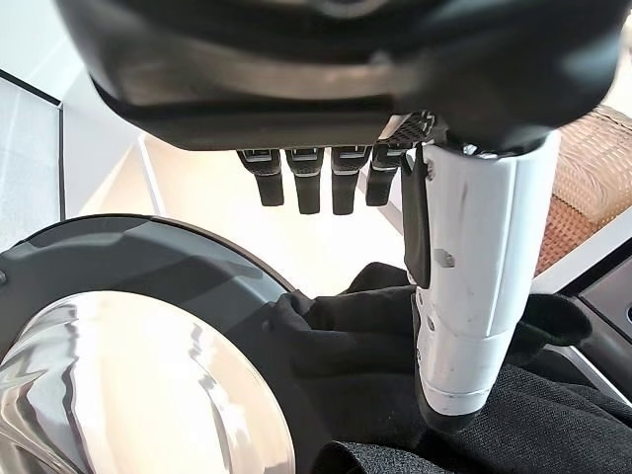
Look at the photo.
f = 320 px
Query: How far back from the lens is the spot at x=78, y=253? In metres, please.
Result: Around 0.220 metres
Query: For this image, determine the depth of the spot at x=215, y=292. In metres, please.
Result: Around 0.214 metres
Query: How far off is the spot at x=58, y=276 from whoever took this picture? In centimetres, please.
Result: Around 22.4 centimetres
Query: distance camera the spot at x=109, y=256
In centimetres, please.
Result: Around 21.8 centimetres
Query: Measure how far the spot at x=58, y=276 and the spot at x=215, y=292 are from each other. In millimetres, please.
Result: Around 114 millimetres
